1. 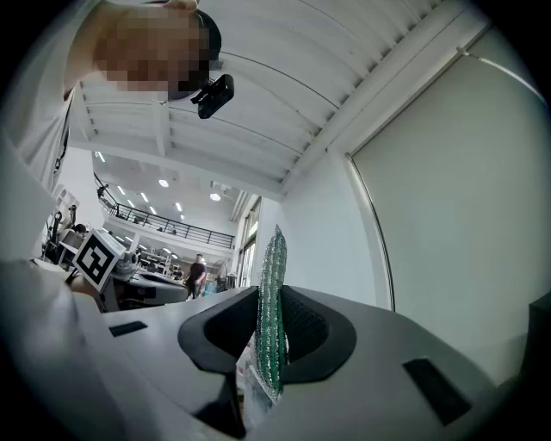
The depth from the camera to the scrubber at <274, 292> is 9.9cm.
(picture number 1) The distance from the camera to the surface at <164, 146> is 128.4cm.
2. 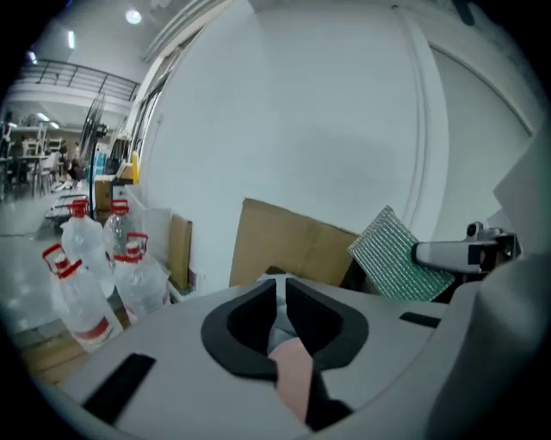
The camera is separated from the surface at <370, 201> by 36.5cm.
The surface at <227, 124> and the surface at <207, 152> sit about 17.3cm from each other.
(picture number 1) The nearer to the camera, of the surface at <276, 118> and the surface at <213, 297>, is the surface at <213, 297>.
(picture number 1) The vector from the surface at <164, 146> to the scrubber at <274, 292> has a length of 215.6cm.
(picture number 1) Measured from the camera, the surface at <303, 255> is 130.2cm away.
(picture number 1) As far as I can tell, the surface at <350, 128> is 102.6cm from the camera.
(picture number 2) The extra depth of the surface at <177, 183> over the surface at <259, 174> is 19.7cm.
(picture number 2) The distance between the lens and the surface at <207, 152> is 58.5cm.
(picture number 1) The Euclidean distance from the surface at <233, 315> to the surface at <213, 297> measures 1.9cm.
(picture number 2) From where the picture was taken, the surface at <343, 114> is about 36.2cm away.
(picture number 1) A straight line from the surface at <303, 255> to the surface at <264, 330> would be 128.8cm long.
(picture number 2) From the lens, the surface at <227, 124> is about 53.3cm away.
